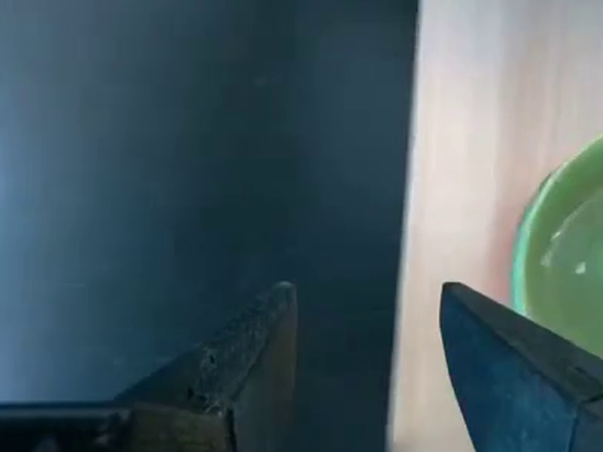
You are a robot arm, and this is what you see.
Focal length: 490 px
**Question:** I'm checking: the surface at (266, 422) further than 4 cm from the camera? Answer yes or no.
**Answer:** Yes.

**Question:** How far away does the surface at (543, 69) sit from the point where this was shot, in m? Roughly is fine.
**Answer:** That's 0.23 m.

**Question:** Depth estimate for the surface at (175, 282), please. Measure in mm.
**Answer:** 317 mm from the camera.

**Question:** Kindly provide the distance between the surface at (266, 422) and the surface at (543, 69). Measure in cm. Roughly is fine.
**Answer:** It's about 22 cm.

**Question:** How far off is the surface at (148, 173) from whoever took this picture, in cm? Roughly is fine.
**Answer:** 33 cm, roughly.

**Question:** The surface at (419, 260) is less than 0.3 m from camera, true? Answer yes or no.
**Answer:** Yes.

